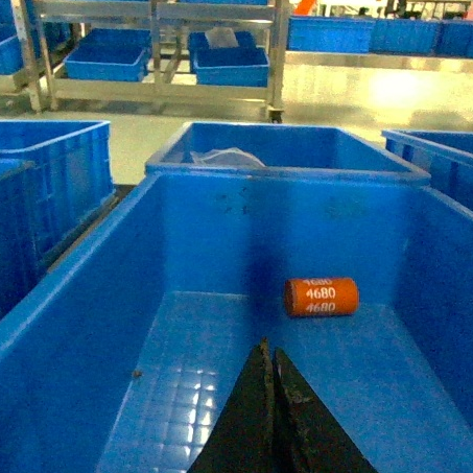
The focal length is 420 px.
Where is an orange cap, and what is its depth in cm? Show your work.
Pixel: (323, 298)
Edge pixels: (285, 297), (358, 297)
Size in pixels = 358 − 285 = 73 px
Real size ≈ 8.6 cm
Depth = focal length × real size ÷ size in pixels = 420 × 8.6 ÷ 73 = 49.5 cm
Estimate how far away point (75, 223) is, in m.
0.741
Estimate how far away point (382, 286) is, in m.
0.513
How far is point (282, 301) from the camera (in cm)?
51.8
